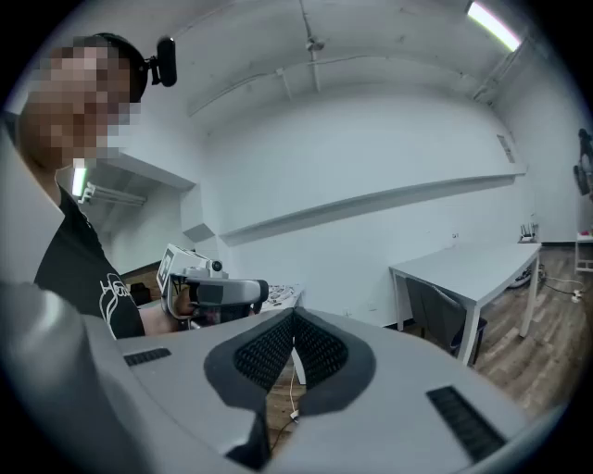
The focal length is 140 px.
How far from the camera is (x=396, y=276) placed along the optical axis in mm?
1232

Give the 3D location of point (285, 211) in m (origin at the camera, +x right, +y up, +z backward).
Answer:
(-0.103, 0.273, -1.368)

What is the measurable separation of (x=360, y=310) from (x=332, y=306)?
315 millimetres

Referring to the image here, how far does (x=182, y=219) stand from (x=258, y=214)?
1032 millimetres

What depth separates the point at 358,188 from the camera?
122.2 cm

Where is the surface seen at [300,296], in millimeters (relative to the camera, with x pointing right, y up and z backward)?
(46, -609, -1414)

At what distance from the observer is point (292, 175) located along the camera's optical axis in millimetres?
1356

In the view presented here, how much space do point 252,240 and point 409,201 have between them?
5.944 feet

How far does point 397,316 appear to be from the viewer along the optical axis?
1.221m

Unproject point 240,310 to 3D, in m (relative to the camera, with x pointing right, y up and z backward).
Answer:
(-0.076, -0.097, -0.171)

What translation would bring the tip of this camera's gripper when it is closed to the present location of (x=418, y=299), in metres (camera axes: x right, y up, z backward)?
(0.749, -0.315, -0.546)

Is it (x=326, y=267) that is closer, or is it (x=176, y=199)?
(x=326, y=267)

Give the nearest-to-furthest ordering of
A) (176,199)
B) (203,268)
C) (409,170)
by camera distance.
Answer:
(203,268) < (409,170) < (176,199)

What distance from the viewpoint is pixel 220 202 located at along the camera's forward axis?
5.080 feet

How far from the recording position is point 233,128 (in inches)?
61.41

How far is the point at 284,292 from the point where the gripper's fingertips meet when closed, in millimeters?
1166

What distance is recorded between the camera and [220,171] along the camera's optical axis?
1562mm

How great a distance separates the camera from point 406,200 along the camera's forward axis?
4.093 feet

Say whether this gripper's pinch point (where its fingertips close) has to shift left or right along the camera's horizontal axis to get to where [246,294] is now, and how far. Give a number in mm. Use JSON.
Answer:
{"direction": "left", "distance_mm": 43}

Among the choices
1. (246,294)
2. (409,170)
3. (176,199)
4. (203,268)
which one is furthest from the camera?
(176,199)

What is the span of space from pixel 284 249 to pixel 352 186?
945 millimetres

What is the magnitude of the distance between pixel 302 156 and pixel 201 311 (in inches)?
60.27

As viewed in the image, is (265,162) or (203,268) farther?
(265,162)

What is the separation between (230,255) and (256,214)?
0.669 meters

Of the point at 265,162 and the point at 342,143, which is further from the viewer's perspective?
the point at 265,162

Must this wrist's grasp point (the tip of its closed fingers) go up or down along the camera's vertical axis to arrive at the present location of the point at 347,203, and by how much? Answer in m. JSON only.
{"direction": "up", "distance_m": 0.426}

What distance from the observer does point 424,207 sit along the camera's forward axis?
3.928 ft
